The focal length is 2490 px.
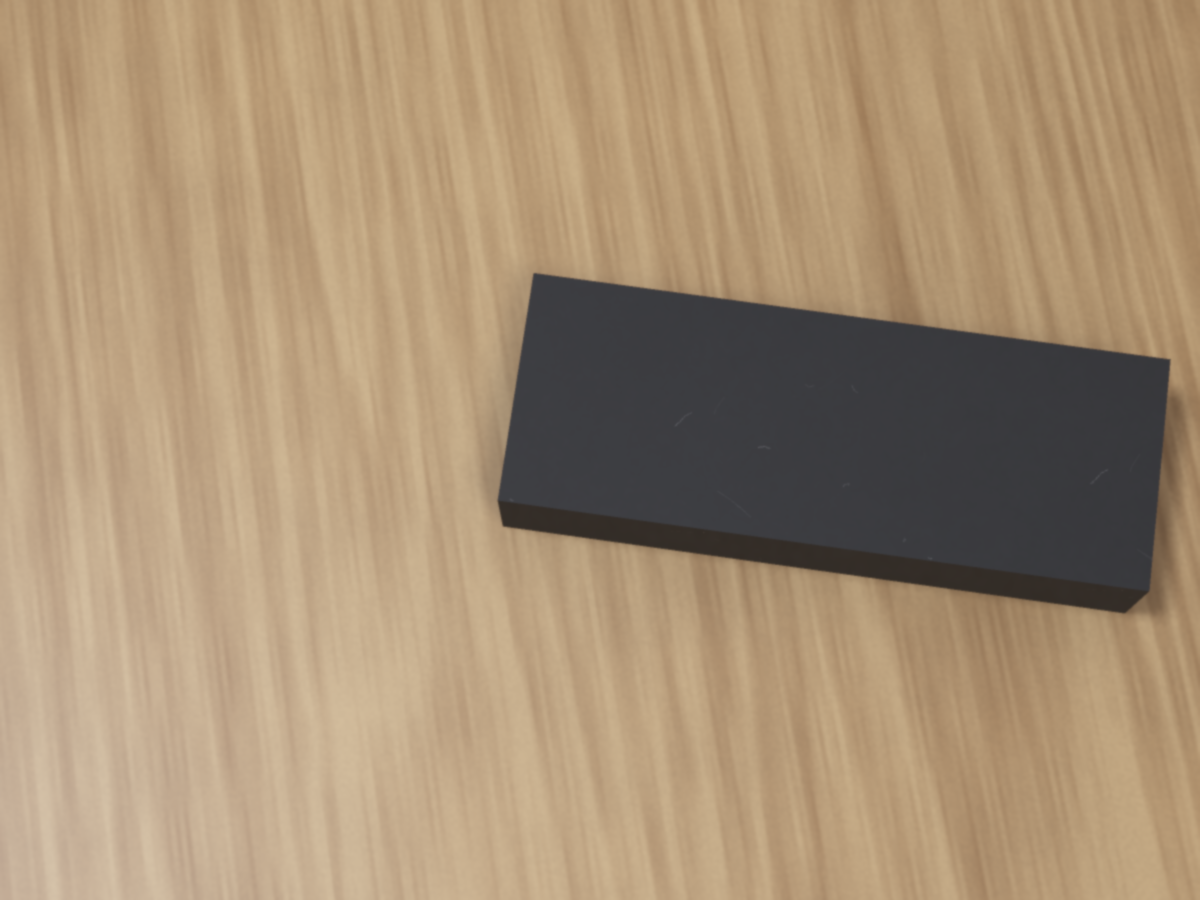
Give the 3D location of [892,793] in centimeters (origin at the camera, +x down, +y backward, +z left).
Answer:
(5.0, -36.2, -4.3)

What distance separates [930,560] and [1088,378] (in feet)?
0.12

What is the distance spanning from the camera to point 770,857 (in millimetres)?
360

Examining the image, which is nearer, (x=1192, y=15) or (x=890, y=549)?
(x=890, y=549)

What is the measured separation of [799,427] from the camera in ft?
1.17

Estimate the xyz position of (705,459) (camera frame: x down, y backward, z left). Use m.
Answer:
(0.001, -0.356, -0.015)

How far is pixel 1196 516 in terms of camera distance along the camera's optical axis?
37.2 centimetres

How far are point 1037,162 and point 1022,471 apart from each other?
0.186 ft

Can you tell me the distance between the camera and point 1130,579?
13.84 inches

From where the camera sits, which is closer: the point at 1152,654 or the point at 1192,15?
the point at 1152,654

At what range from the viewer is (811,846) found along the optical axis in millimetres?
360

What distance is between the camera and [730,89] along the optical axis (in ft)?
1.27

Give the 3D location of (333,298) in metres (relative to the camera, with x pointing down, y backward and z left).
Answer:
(-0.023, -0.381, 0.041)

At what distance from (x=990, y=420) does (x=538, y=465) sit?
65mm

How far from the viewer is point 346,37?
391 millimetres

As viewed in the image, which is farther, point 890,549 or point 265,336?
point 265,336

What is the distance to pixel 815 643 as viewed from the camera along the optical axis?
1.205 feet

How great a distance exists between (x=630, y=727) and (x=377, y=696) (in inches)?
1.47

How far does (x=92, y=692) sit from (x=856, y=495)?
0.12 metres

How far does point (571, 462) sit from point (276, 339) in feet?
0.18

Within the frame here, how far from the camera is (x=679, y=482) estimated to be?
35.5 centimetres
